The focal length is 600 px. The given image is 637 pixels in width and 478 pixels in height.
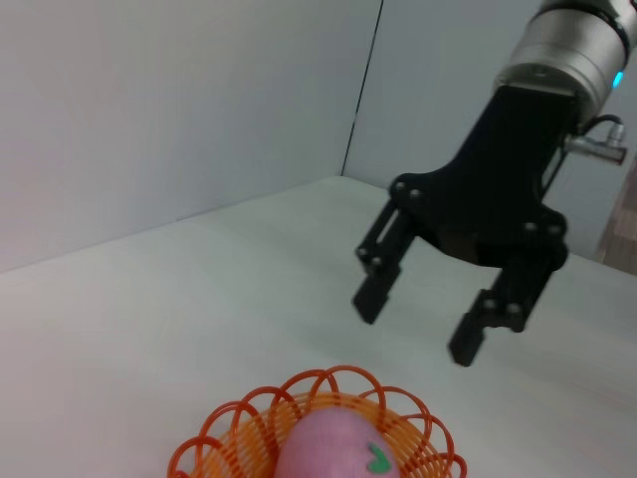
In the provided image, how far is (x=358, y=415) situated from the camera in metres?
0.298

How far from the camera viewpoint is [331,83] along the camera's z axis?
795mm

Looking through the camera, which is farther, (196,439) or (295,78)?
(295,78)

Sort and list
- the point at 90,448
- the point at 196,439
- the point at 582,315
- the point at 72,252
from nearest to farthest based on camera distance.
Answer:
the point at 196,439
the point at 90,448
the point at 72,252
the point at 582,315

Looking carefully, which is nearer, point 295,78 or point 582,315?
point 582,315

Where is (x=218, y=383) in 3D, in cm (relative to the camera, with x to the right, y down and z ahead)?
(-6.1, 9.3, 40.0)

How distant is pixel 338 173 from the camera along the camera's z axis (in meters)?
0.923

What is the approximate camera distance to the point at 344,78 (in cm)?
82.0

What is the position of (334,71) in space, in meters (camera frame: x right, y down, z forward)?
(0.030, -0.222, 0.791)

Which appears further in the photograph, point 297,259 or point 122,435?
point 297,259

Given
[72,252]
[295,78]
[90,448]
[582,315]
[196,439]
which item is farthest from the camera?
[295,78]

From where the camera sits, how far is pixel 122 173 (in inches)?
21.15

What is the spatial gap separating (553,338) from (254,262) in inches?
11.23

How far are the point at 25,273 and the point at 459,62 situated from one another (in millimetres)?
594

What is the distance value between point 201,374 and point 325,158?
1.674 ft

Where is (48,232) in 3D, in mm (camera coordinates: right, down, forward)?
(-212, -8, 493)

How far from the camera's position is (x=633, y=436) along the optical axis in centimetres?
43.6

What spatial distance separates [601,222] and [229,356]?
0.556m

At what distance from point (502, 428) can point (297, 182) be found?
478 mm

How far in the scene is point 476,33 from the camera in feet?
2.581

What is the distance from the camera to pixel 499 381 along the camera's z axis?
469 mm

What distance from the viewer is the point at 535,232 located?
0.285 meters

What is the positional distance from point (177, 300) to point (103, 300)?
0.185 feet
